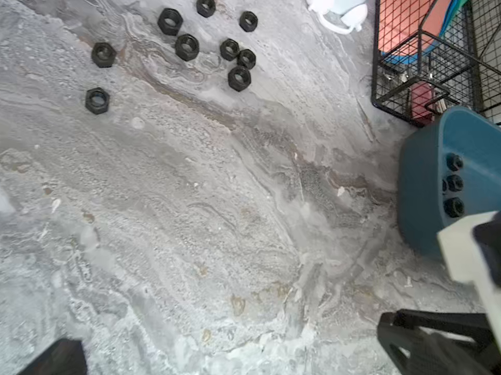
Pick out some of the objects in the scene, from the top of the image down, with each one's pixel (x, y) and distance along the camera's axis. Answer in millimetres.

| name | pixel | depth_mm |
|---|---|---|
| black hex nut | [170, 21] | 332 |
| black hex nut | [186, 46] | 332 |
| black hex nut | [103, 55] | 295 |
| black hex nut | [239, 77] | 347 |
| black hex nut | [96, 99] | 284 |

